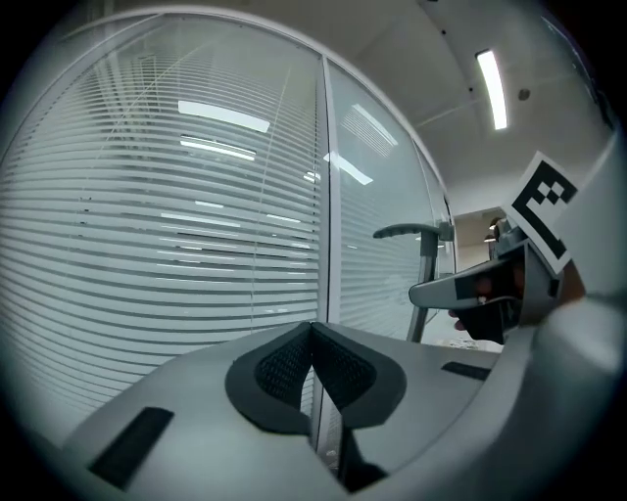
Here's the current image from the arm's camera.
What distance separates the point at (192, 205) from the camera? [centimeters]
Along the camera's viewing axis, the point at (192, 205) is 18.9cm out.
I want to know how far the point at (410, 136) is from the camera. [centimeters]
From the lens, the point at (410, 136) is about 110.0cm away.
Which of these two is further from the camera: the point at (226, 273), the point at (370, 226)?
Ranking the point at (226, 273) and the point at (370, 226) by depth, the farther comes out as the point at (370, 226).
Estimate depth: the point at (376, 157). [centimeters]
The point at (376, 157) lies at roughly 54.0cm from the camera.
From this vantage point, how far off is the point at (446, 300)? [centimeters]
The camera depth at the point at (446, 300) is 10.2cm.
